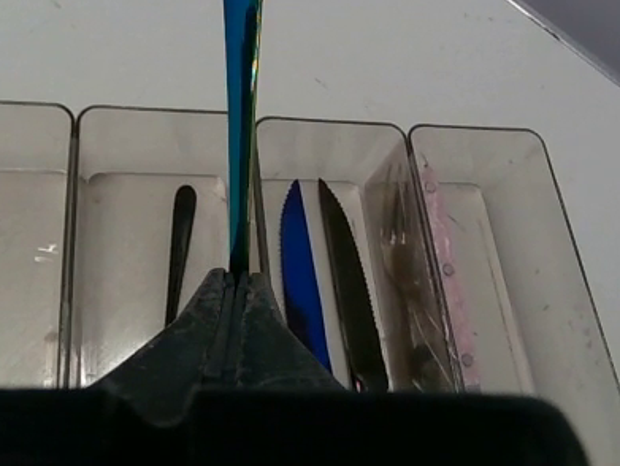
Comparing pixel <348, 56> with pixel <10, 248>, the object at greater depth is pixel <348, 56>.
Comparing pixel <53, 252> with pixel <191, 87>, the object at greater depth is pixel <191, 87>.
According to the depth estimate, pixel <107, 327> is 11 in from the camera.
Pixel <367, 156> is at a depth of 13 in.
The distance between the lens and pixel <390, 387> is 12 in.
